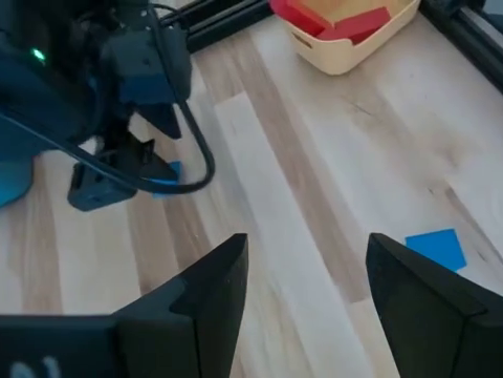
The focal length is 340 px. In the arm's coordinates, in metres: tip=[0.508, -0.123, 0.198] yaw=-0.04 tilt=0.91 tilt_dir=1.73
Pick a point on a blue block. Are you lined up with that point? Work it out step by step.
Blue block: at (436, 245)
Going straight down, the gripper lands at: (351, 333)
Gap right in the image: about 0.074 m
Gap up in the image: about 0.059 m
Image right, in the arm's axes = (cos(yaw), sin(yaw)) = (cos(-0.04), sin(-0.04)) = (0.999, -0.040)
Image up, in the arm's axes = (-sin(yaw), cos(yaw)) = (0.040, 0.999)
Move = gap right * image right + gap up * image up = 0.074 * (0.999, -0.040) + 0.059 * (0.040, 0.999) = (0.076, 0.056) m
Target = tip + move = (0.508, -0.123) + (0.076, 0.056) = (0.584, -0.067) m
Length of the move = sqrt(0.076^2 + 0.056^2) = 0.094 m
Lined up (within 0.02 m)? 0.094 >= 0.02, so no
